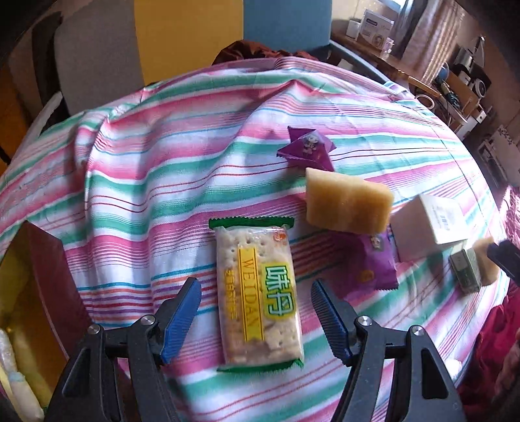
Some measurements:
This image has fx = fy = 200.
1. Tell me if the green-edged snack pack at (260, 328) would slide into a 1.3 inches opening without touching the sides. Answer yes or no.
no
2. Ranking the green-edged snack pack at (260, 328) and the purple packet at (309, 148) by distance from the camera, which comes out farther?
purple packet
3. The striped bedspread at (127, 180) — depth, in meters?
0.17
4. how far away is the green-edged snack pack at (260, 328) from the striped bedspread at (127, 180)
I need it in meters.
0.18
